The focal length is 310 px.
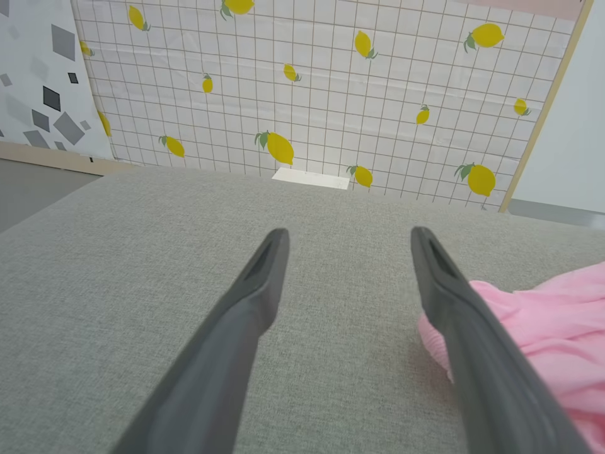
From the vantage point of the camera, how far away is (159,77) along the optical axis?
884mm

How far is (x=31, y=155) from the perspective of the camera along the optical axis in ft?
3.91

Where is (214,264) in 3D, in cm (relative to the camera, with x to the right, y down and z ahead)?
(-7.4, 3.1, 27.4)

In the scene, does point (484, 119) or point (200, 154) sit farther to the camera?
point (200, 154)

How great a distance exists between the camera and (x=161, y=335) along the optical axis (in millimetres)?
217

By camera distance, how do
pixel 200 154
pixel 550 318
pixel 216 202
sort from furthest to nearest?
pixel 200 154, pixel 216 202, pixel 550 318

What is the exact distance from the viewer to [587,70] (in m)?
0.70

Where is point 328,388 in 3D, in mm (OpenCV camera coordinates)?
(16, 96, 184)

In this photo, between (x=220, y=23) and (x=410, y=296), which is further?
(x=220, y=23)

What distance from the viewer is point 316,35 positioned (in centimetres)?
71.9

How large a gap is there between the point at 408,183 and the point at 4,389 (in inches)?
34.24

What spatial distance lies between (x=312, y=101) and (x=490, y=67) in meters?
0.44

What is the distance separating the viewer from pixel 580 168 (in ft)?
2.76

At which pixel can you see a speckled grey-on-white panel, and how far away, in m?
(17,75), 0.992 m

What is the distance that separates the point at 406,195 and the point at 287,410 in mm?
798

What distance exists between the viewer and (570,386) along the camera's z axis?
130 millimetres

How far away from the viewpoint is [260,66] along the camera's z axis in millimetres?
795

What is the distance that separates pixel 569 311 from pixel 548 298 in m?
0.01
